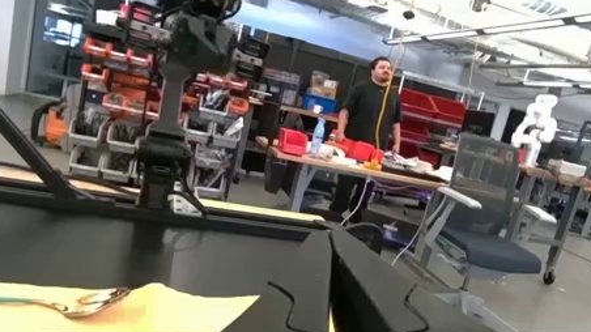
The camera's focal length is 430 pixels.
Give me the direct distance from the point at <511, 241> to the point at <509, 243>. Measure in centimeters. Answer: around 13.8 centimeters
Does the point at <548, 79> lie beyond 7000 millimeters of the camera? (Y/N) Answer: N
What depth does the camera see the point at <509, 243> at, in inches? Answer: around 95.8 inches
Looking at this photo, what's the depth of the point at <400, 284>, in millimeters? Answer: around 73 millimeters
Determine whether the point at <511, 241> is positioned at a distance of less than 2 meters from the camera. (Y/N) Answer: N
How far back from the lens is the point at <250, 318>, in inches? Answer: around 2.4 inches
